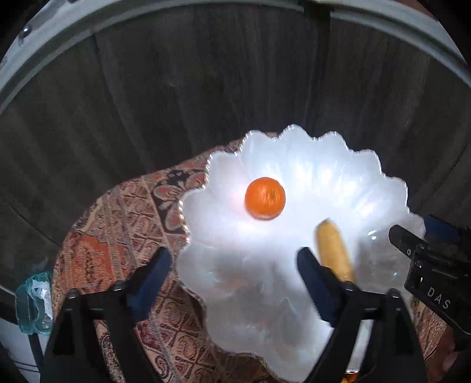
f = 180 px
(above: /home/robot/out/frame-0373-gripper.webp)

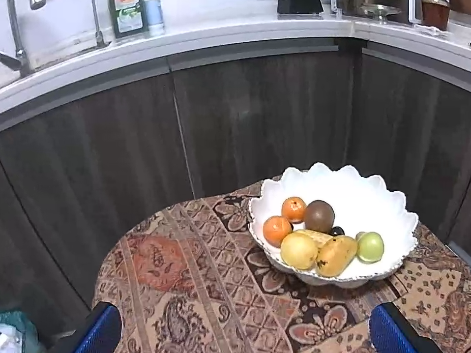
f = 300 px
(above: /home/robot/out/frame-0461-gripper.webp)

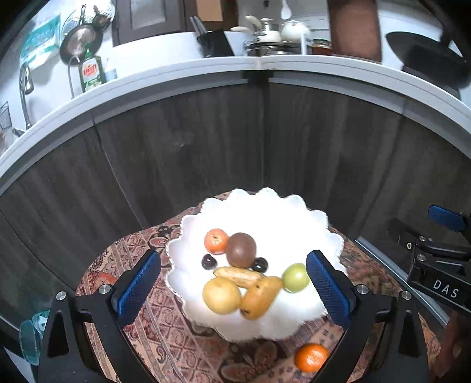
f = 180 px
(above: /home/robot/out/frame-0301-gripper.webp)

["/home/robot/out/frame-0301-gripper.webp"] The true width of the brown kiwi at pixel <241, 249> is 4.9 centimetres.
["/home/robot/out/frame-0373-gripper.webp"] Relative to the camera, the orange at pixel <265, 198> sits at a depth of 19.1 centimetres.
